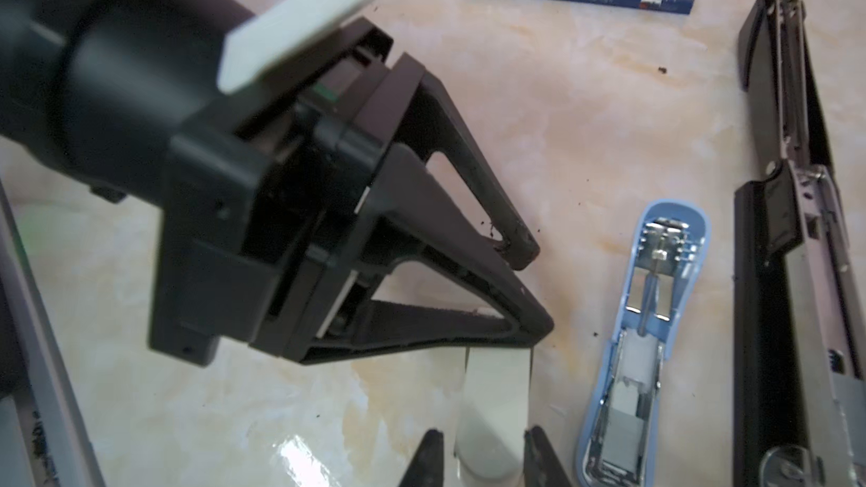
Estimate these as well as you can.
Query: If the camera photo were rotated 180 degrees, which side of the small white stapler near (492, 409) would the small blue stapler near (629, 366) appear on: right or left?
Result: left
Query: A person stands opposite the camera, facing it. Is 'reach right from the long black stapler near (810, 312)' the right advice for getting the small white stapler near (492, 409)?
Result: yes
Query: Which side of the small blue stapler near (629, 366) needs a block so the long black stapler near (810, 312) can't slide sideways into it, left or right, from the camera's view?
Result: right
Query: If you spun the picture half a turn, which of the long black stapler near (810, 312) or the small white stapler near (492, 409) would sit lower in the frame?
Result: the long black stapler
